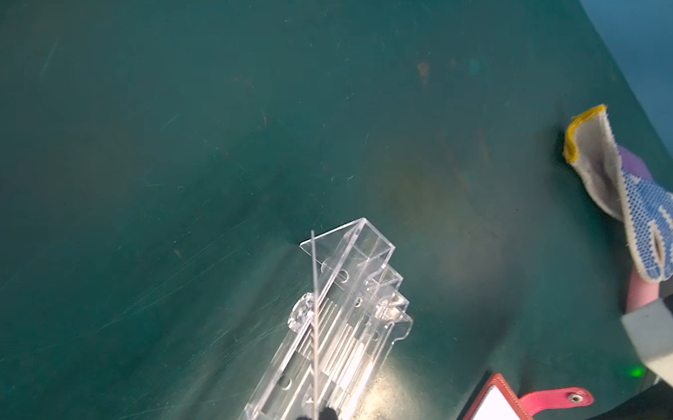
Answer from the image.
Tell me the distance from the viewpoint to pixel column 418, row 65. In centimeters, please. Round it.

32cm.

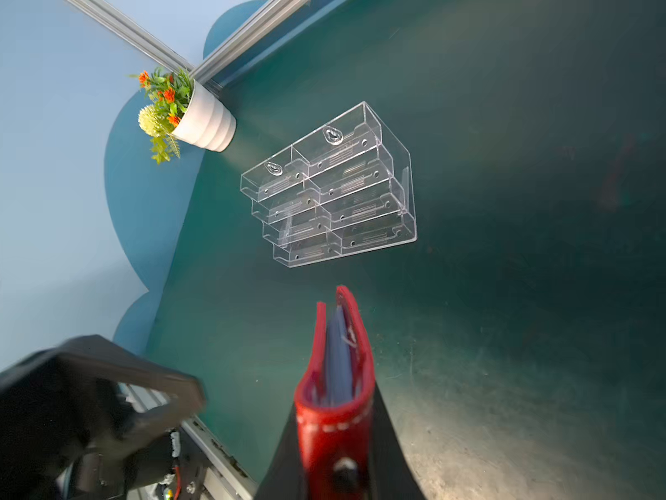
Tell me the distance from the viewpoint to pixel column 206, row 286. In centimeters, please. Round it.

56cm.

